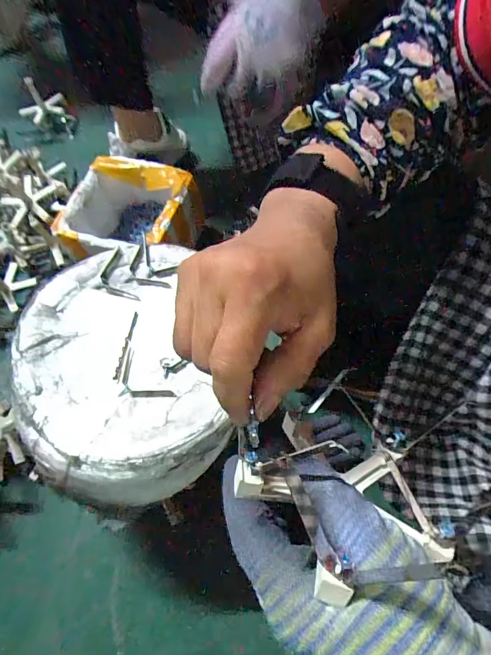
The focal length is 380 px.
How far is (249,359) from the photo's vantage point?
16.9 cm

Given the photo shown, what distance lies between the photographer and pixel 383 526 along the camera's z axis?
6.72 inches

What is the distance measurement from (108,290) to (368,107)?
32.9 cm

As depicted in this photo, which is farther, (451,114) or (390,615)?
(451,114)

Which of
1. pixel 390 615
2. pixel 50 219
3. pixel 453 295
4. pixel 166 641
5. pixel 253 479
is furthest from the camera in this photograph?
pixel 50 219

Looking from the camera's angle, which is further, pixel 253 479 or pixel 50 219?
pixel 50 219

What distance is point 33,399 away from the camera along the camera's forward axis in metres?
0.384

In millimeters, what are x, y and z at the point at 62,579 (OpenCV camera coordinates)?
(-262, 361, 549)

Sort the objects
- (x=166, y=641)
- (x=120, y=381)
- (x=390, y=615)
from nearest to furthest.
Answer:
(x=390, y=615)
(x=120, y=381)
(x=166, y=641)

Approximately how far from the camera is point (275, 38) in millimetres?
439

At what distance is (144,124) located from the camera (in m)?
0.782

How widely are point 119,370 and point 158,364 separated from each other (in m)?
0.041

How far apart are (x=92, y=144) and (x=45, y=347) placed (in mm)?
849

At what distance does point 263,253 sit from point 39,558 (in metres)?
0.621

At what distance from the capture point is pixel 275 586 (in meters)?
0.171

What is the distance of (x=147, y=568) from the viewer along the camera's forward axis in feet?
1.810

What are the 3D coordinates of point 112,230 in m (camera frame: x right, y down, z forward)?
(-0.269, -0.196, 0.776)

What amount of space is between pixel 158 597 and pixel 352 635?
1.592 ft

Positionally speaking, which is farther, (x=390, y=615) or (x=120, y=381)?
(x=120, y=381)

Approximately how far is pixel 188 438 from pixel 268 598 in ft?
0.651

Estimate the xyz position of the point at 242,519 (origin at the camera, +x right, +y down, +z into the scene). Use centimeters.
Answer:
(-0.1, 9.7, 19.4)

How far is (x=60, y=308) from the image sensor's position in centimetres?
43.5

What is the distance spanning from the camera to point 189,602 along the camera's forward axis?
0.532 m
